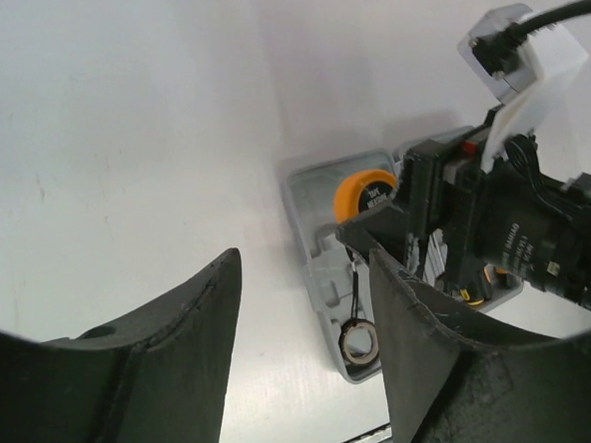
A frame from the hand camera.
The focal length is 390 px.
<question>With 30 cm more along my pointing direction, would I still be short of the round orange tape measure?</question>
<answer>no</answer>
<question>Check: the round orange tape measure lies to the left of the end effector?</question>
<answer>no</answer>
